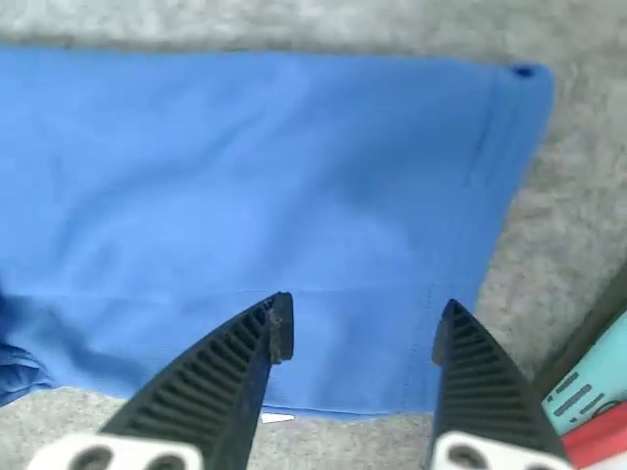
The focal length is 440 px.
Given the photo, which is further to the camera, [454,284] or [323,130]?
[454,284]

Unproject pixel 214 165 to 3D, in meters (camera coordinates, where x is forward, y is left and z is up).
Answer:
(0.166, 0.041, 0.026)

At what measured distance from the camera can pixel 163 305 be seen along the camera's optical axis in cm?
19.0

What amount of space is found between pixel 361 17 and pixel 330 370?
0.145 m

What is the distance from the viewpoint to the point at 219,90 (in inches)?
6.12

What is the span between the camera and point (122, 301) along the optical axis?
189 millimetres

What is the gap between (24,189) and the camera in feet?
0.561

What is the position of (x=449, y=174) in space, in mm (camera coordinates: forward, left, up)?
(164, -47, 23)

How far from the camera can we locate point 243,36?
0.489 ft

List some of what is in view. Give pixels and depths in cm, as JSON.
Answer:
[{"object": "blue shirt", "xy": [256, 187], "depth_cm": 16.9}]

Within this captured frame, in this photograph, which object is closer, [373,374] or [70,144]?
[70,144]

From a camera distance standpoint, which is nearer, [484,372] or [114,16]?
[484,372]

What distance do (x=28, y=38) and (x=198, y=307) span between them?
116 millimetres

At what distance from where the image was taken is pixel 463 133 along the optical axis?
0.158 m

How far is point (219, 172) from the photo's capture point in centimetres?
16.7

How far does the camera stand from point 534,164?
0.163 metres

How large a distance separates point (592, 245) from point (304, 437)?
156 mm

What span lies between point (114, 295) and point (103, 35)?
102 millimetres
